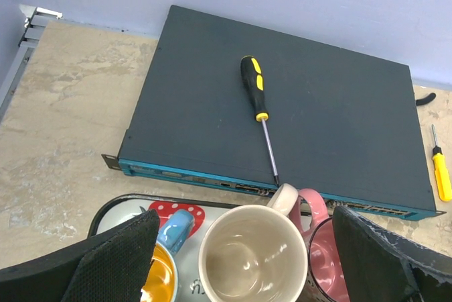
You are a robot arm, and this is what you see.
(1) To stack the pink cup at (326, 298) on top of the blue-handled cup at (161, 286), which way across the picture must the pink cup at (326, 298) be moved, left or right? Return JSON.
Solution: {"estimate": "left"}
(2) If x-coordinates increased from the right edge toward the left edge, would the pink cup at (326, 298) have a lower x-coordinate than the blue-handled cup at (161, 286)? Return JSON.
Solution: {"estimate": "yes"}
